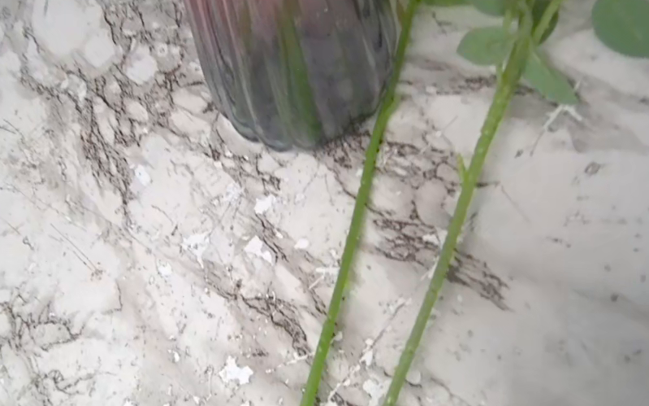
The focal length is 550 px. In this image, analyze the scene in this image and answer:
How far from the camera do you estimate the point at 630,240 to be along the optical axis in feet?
0.87

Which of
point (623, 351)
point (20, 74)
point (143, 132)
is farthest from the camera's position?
point (20, 74)

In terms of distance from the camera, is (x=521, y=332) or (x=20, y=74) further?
(x=20, y=74)

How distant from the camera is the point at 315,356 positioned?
25.3 centimetres

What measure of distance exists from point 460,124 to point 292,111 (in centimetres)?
9.1

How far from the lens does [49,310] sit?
29.2 cm

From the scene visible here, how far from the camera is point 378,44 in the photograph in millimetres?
270

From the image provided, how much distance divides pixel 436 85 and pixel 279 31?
113 millimetres

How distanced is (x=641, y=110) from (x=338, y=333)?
17.4 centimetres

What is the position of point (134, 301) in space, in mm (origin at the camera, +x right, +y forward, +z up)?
(-105, 287, -50)

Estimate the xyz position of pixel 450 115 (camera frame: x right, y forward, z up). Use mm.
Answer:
(63, 302, 43)

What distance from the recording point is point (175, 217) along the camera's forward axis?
303 millimetres

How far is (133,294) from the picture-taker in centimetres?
28.8

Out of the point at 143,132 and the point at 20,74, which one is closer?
the point at 143,132

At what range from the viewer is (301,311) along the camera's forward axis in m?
0.27

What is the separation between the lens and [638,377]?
24.2cm

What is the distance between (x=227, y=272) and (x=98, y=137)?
0.428 feet

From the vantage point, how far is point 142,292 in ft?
0.94

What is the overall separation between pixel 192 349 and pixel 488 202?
160mm

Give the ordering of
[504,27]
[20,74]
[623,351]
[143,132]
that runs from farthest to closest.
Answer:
[20,74] → [143,132] → [504,27] → [623,351]

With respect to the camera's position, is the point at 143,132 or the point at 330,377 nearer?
the point at 330,377

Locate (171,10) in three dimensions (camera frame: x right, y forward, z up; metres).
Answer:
(-0.109, 0.370, 0.126)

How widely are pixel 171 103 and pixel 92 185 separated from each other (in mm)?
69
